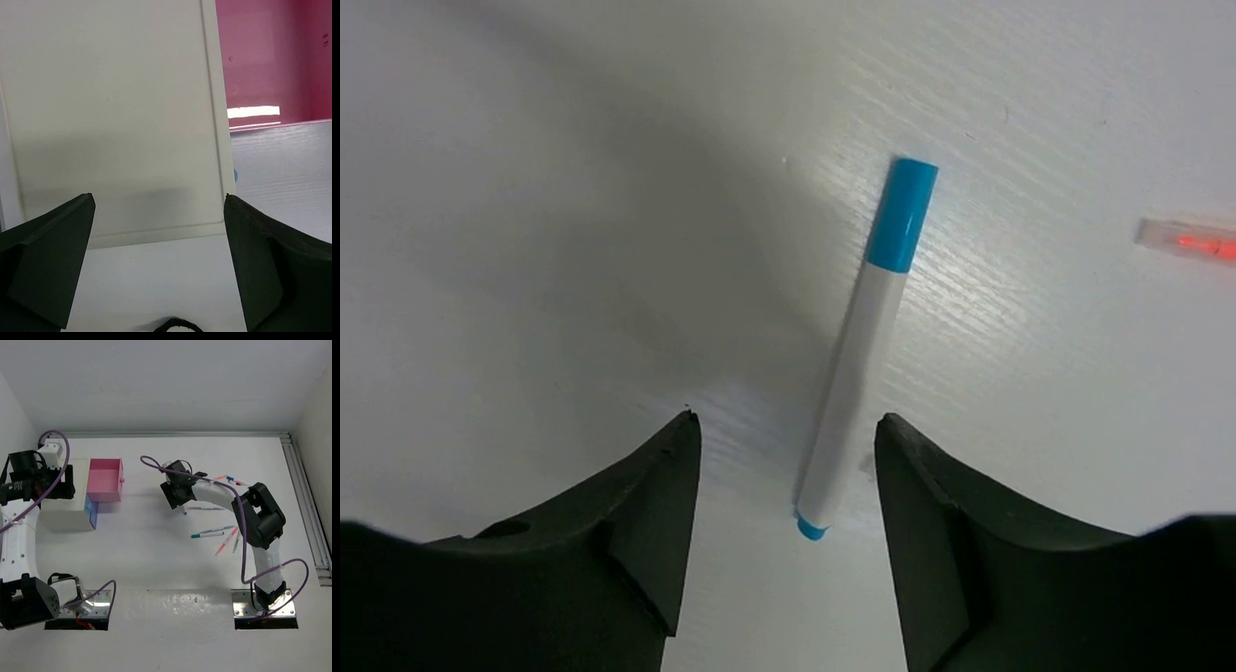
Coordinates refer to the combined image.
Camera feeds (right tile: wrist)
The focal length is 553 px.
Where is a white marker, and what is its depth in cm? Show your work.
Location: (852, 370)
Opposite edges: (805, 535), (916, 160)
Span in the image = sqrt((916 - 805)^2 + (535 - 160)^2) = 391 px
True span ≈ 12.6 cm
Distance = focal length * true span / span in the image = 553 * 12.6 / 391 = 17.8 cm
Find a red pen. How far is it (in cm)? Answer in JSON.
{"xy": [1189, 241], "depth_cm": 16.6}
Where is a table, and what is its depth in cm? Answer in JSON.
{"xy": [550, 210], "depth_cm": 15.2}
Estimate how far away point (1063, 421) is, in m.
0.18
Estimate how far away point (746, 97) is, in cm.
14.7
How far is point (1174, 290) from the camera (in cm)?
17.1
